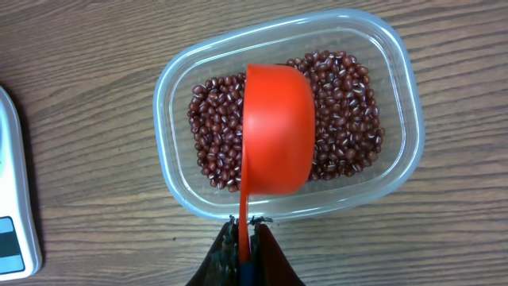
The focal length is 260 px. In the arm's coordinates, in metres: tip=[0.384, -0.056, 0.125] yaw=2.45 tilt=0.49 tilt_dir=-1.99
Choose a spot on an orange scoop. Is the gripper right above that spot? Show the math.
Orange scoop: pixel (277, 130)
Going straight down, the gripper lands at: (266, 203)
Offset right in the image ≈ 0.009 m
Offset up in the image ≈ 0.039 m
Image right, in the arm's axes = (cos(yaw), sin(yaw)) = (cos(2.45), sin(2.45)) = (-0.770, 0.638)
Image up, in the arm's axes = (-sin(yaw), cos(yaw)) = (-0.638, -0.770)
Move = offset right * image right + offset up * image up = 0.009 * (-0.770, 0.638) + 0.039 * (-0.638, -0.770) = (-0.032, -0.024) m
Goal = tip + move = (0.384, -0.056) + (-0.032, -0.024) = (0.352, -0.080) m
Length of the move = sqrt((-0.032)^2 + (-0.024)^2) = 0.040 m
Lined up (within 0.02 m)? 0.040 >= 0.02, so no
